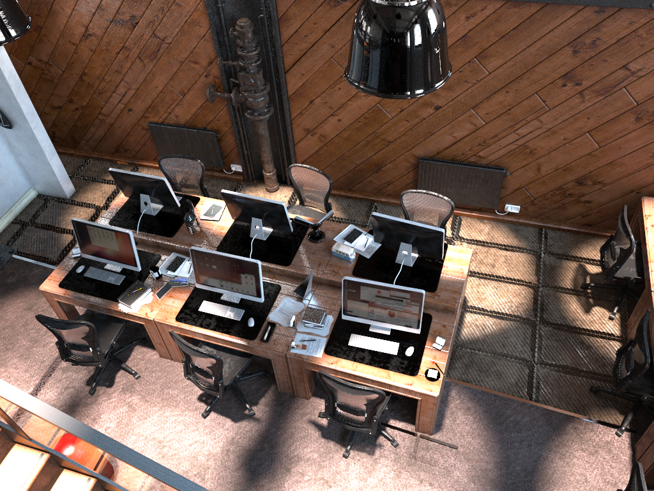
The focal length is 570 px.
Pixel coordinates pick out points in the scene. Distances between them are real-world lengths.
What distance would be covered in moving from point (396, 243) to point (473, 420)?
1815 millimetres

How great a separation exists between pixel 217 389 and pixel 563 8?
185 inches

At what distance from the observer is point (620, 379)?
16.2ft

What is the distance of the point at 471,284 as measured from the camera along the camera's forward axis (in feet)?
21.1

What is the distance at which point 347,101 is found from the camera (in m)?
6.57

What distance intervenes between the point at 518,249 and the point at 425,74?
4.96m

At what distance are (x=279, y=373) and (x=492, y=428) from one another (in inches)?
80.2

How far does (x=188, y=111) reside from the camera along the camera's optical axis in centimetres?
740

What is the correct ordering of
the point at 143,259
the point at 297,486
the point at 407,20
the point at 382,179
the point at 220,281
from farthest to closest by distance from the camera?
the point at 382,179
the point at 143,259
the point at 220,281
the point at 297,486
the point at 407,20

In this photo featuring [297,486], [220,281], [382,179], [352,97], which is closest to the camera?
[297,486]

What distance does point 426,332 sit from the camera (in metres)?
5.11

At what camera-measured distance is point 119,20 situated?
6.71m

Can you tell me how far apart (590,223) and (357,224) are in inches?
110

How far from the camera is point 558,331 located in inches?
232

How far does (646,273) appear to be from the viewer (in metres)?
5.57

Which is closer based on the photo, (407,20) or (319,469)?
(407,20)

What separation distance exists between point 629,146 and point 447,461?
373 centimetres

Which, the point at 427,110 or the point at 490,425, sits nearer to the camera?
the point at 490,425

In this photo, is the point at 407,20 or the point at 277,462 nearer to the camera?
the point at 407,20

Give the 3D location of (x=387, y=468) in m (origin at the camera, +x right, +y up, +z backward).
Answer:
(0.54, -1.98, -5.02)

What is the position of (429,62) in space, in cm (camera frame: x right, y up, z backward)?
(40, 71, -220)

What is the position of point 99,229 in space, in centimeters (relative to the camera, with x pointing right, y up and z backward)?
(-225, 15, -559)

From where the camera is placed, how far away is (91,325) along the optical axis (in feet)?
16.8
